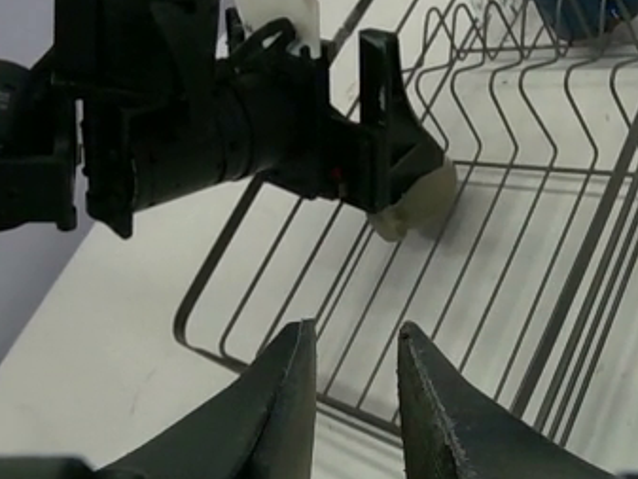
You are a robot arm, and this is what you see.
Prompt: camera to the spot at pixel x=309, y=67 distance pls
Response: 15.3 inches

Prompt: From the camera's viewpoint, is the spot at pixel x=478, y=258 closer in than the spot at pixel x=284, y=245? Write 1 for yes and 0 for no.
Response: 1

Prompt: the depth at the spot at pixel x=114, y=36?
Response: 12.3 inches

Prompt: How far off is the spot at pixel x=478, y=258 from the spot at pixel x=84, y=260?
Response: 19.9 inches

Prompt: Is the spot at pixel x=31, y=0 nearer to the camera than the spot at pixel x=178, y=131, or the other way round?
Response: the spot at pixel x=178, y=131

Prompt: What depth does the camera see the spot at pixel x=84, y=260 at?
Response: 33.3 inches

